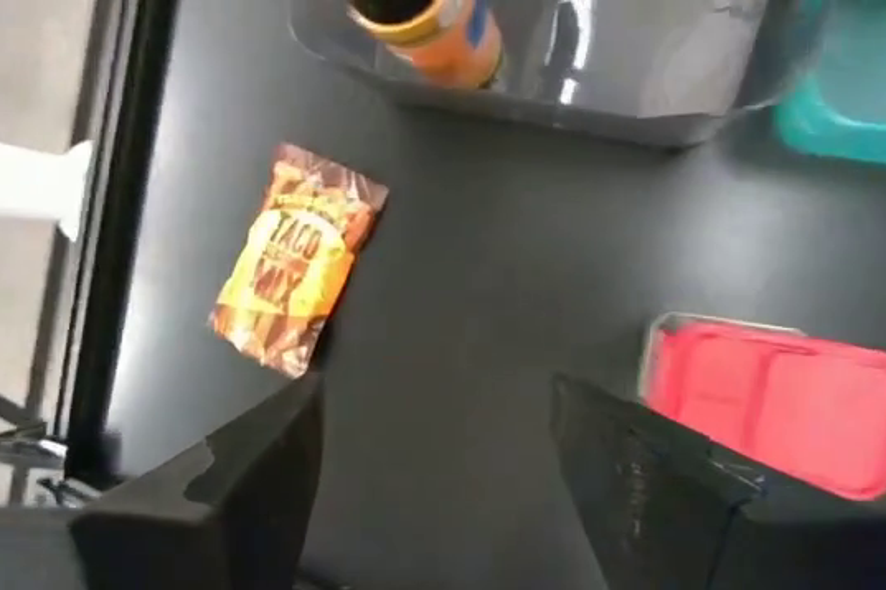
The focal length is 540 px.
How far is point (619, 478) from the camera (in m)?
0.080
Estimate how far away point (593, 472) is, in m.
0.087
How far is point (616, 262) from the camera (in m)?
0.261
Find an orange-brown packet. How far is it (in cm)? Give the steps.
Pixel: (291, 256)
Edge pixels: (248, 357), (336, 164)
Apparent size = √((336 − 248)² + (357 − 164)²) = 212 px
Real size ≈ 12.5 cm
Depth = focal length × real size / apparent size = 540 × 12.5 / 212 = 31.8 cm
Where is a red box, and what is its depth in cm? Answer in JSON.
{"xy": [774, 411], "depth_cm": 17.2}
